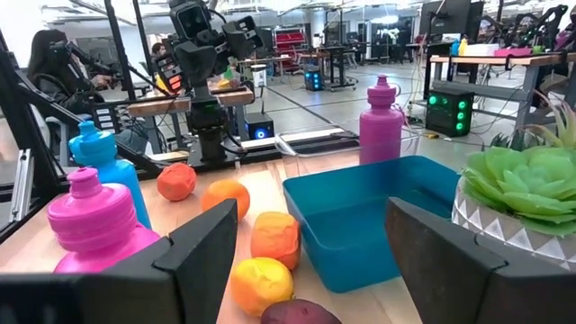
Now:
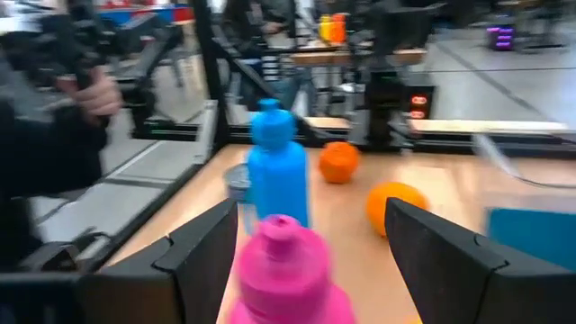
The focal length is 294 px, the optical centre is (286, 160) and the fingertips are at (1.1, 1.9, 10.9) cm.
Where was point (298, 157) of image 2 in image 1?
[124, 170]
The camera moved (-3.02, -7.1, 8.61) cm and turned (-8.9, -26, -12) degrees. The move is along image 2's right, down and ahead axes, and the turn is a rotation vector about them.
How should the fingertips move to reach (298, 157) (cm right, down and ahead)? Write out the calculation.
Same point in image 1: (124, 170)
Lens distortion: small
Without the rotation = (124, 170) rotated by (8.9, 26, 12) degrees = (276, 108)
Disparity in y = 108 - 157 = -49 px
Pixels from centre = 108 - 160 = -52 px
Depth = (focal length * move down - pixels from centre * move ahead) / disparity = (294 * (-7.1) - (-52) * 8.61) / (-49) = (-2087.4 - (-447.72)) / (-49) = -1639.68 / (-49) = 33.5 cm
Right of the camera = (x - centre x) * depth / focal length = (298 - 286) * 33.5 / 294 = 1.4 cm
Down from the camera = (y - centre y) * depth / focal length = (157 - 160) * 33.5 / 294 = -0.3 cm
From the fingertips = (right, down, depth) - fingertips = (1.4, -0.3, 33.5) - (1.1, 1.9, 10.9) = (0.3, -2.2, 22.6) cm
Between the fingers? no
